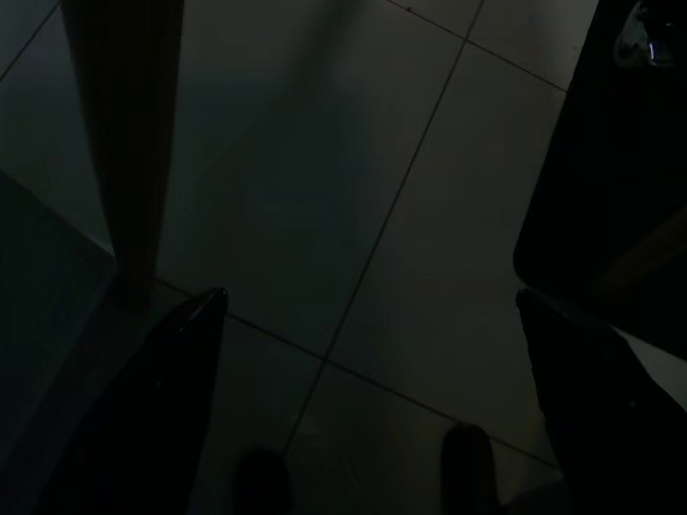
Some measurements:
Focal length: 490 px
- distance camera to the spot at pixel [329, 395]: 651 mm.
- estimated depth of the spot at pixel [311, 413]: 642 mm.
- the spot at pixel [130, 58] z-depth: 225 mm.
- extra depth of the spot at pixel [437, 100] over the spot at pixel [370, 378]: 141 mm.
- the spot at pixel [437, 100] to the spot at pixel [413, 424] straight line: 507 mm.
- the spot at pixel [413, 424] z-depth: 657 mm.
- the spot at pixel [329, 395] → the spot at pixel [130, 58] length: 513 mm.
